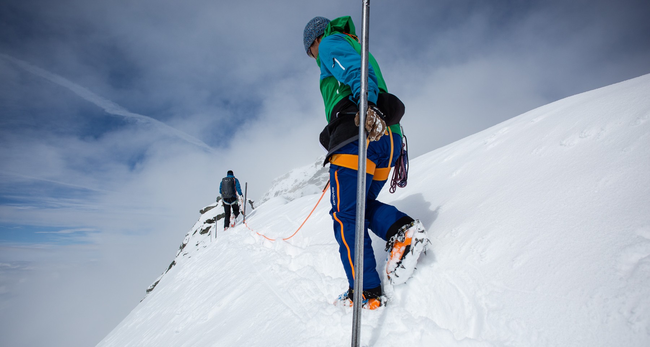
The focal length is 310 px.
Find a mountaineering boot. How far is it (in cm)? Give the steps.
Location: (405, 251)
Opposite edges: (392, 283), (419, 219)
Span in pixels = √((419 - 392)² + (283 - 219)²) = 69 px
Actual span ≈ 33.2 cm
Distance = focal length × actual span / span in pixels = 310 × 33.2 / 69 = 149.2 cm
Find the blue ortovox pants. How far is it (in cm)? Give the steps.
Location: (373, 208)
Opposite edges: (363, 289), (371, 142)
Span in pixels = √((371 - 363)² + (289 - 142)²) = 147 px
Actual span ≈ 75.7 cm
Distance = focal length × actual span / span in pixels = 310 × 75.7 / 147 = 159.6 cm
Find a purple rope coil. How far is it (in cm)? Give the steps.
Location: (400, 169)
Opposite edges: (394, 192), (406, 136)
Span in pixels = √((406 - 394)² + (192 - 136)²) = 57 px
Actual span ≈ 36.4 cm
Distance = focal length × actual span / span in pixels = 310 × 36.4 / 57 = 198.0 cm
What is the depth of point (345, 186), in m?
1.574
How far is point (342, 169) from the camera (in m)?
1.575
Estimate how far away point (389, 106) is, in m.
1.528
